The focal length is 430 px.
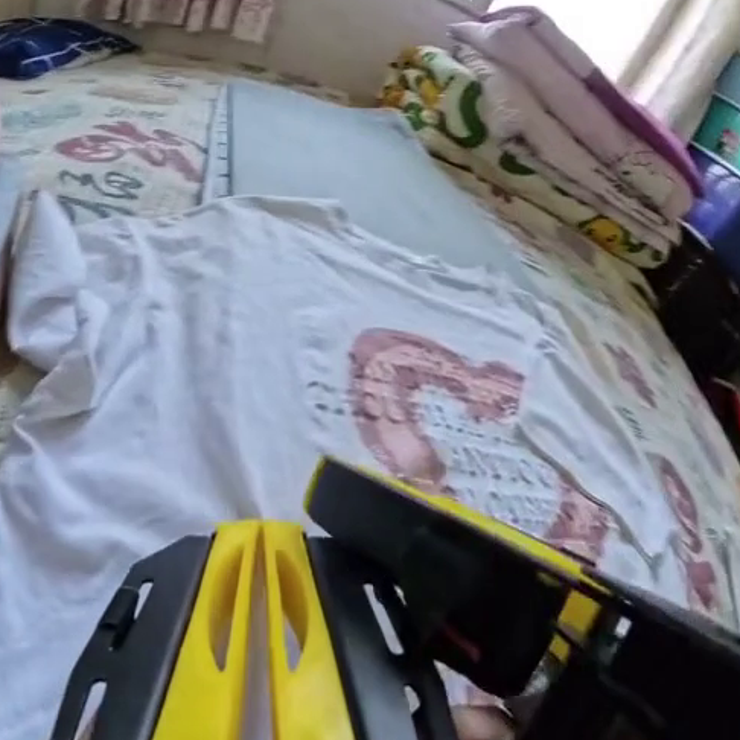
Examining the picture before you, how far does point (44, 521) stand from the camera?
0.160 meters

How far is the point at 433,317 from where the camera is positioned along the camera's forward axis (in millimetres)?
432

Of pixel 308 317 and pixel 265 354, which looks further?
pixel 308 317

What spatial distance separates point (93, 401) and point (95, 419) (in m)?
0.011

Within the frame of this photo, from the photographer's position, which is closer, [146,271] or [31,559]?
[31,559]

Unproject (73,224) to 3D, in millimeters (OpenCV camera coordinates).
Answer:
(-265, -162, 347)

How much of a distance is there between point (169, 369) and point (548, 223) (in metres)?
1.311

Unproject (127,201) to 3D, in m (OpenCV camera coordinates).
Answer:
(-0.236, -0.195, 0.402)

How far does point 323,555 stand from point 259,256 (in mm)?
326

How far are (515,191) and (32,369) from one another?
1335 mm

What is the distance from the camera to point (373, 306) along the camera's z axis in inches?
15.51

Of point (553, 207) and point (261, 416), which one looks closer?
point (261, 416)

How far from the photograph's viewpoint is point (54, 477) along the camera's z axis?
177 mm

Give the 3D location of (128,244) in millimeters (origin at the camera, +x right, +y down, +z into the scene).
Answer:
(-207, -128, 352)

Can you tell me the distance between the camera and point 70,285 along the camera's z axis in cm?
27.3

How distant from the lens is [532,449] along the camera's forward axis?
0.361 m

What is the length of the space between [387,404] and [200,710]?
26.2cm

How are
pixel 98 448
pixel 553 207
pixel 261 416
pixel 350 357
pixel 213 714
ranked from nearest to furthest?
pixel 213 714 → pixel 98 448 → pixel 261 416 → pixel 350 357 → pixel 553 207

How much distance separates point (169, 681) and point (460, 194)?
1.015 meters

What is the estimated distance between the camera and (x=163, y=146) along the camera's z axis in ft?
1.736

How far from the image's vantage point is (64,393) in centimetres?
20.6

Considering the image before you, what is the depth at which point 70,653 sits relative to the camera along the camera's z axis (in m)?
0.125

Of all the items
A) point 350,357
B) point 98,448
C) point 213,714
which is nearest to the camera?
point 213,714
